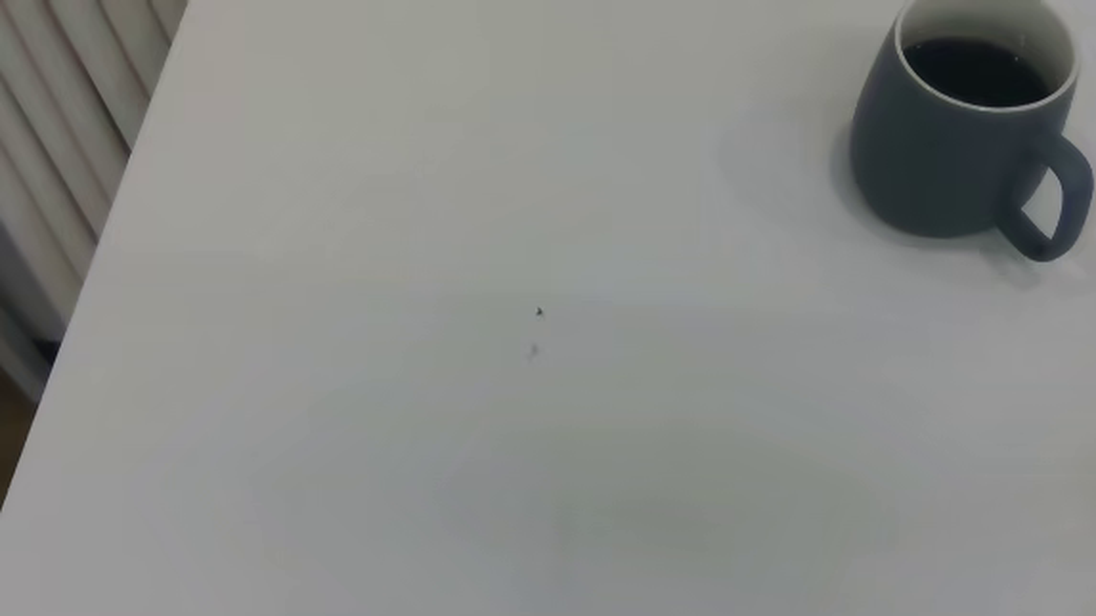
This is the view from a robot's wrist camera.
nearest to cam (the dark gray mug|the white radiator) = the dark gray mug
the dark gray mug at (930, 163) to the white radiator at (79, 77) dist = 0.578 m
